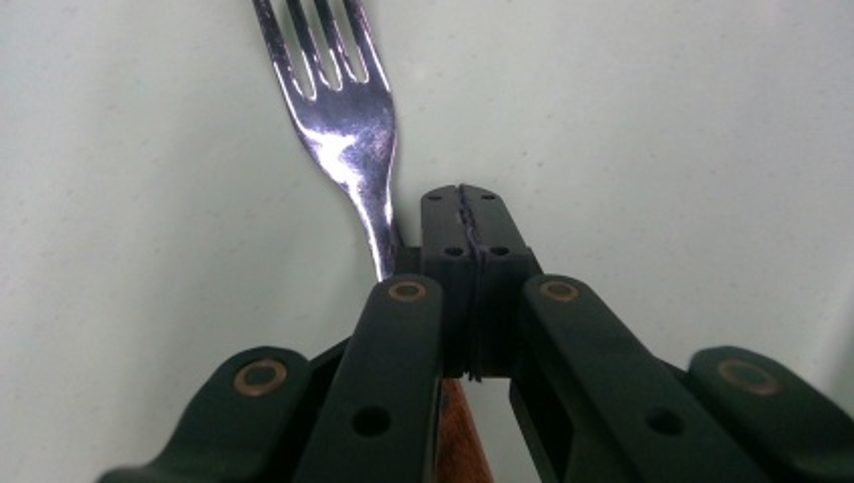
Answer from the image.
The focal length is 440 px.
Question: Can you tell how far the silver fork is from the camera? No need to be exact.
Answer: 106 mm

